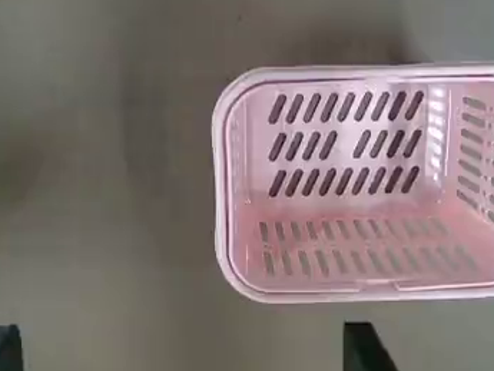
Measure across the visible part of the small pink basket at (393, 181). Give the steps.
Real size ≈ 19.3 cm
Edges: (383, 67), (389, 298)
Size in pixels = √((389 - 383)² + (298 - 67)²) = 231 px
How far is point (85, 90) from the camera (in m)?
0.590
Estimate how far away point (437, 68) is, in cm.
43.4
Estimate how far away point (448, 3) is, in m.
0.564
